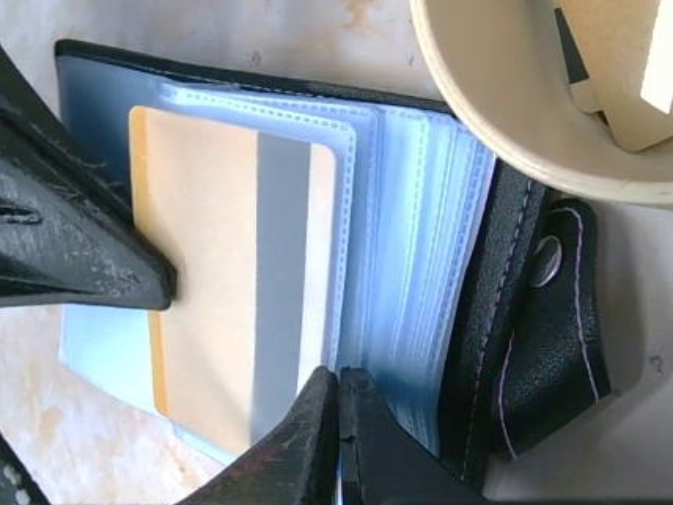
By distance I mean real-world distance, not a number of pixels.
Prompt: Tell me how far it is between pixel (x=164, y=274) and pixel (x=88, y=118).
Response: roughly 5.5 cm

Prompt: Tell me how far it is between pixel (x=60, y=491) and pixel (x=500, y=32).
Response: roughly 24.8 cm

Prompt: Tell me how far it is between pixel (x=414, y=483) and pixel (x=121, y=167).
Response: roughly 13.2 cm

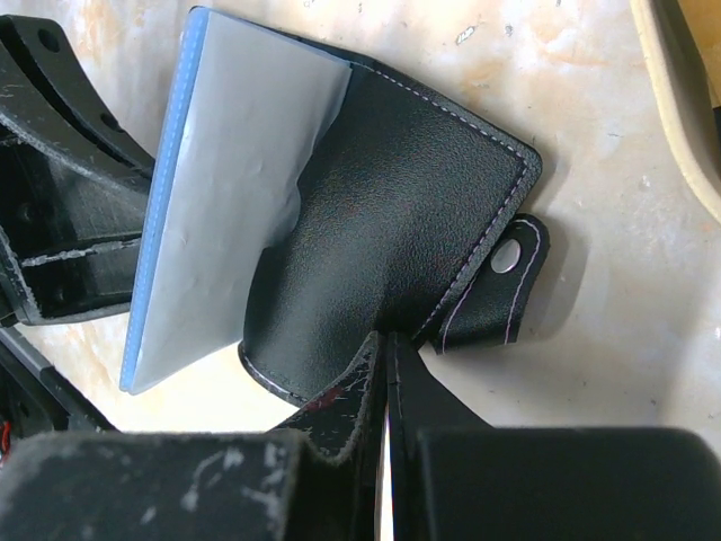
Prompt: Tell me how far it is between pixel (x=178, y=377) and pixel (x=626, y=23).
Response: roughly 22.9 cm

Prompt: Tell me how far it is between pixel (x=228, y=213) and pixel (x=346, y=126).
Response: roughly 4.3 cm

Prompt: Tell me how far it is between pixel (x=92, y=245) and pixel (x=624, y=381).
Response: roughly 17.0 cm

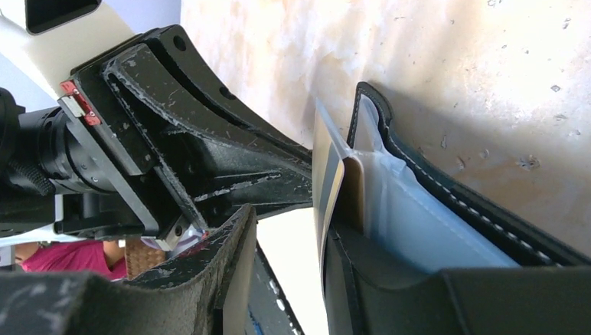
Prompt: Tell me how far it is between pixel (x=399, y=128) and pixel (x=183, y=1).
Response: roughly 48.2 cm

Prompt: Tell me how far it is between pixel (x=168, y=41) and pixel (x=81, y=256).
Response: roughly 148.3 cm

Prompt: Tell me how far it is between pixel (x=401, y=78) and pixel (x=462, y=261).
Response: roughly 8.2 cm

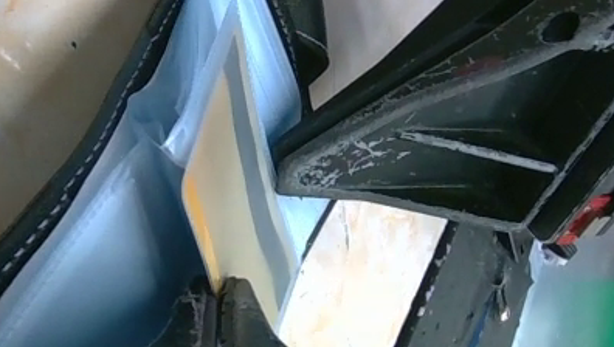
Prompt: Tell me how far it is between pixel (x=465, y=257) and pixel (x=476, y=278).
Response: roughly 1.9 cm

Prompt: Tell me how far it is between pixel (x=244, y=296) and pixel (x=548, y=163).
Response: roughly 10.7 cm

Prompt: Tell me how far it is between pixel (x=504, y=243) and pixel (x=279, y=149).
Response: roughly 24.1 cm

